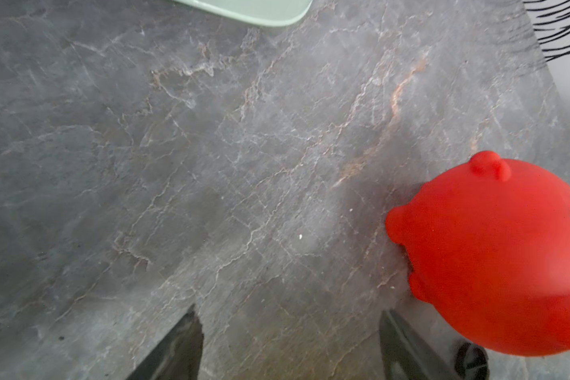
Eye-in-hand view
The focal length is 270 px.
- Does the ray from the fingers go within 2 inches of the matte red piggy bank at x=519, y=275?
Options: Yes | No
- No
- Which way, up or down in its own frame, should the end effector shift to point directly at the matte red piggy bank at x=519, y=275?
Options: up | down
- down
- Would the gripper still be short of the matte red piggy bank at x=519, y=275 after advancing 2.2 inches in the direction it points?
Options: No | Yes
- No
